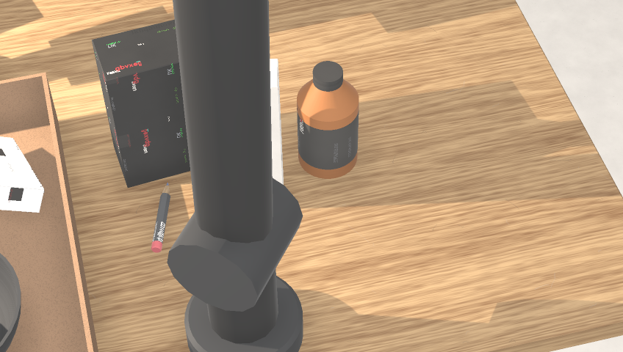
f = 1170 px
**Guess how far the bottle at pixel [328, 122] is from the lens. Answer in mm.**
1167 millimeters

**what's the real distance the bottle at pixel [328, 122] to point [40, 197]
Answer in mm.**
291 millimeters

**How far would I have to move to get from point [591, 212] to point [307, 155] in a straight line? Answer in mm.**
298 millimeters

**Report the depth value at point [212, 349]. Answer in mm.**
1058 millimeters

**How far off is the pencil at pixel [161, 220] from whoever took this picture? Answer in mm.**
1187 millimeters

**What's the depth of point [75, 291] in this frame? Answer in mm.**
1140 millimeters

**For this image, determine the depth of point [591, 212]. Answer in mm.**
1201 millimeters

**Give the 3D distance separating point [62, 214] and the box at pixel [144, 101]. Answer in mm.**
157 millimeters

